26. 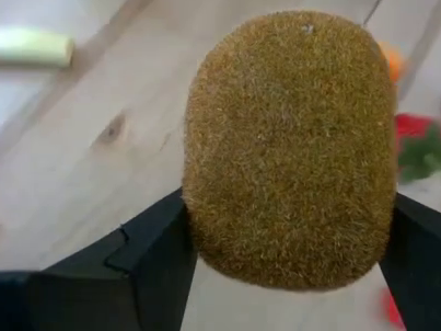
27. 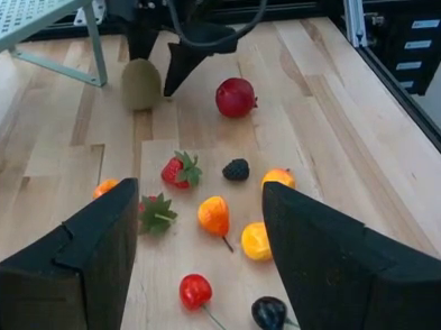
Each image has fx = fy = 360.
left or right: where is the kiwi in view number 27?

left

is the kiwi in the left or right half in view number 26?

right

